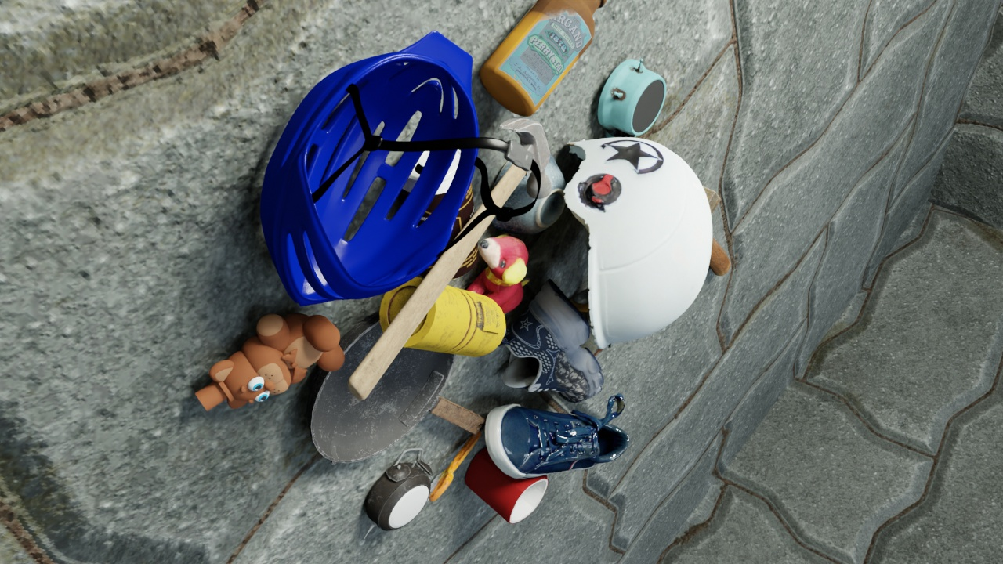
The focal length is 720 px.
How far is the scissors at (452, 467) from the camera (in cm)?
103.3
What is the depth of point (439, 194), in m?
0.672
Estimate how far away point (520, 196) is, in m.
0.805
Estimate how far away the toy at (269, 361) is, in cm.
64.7
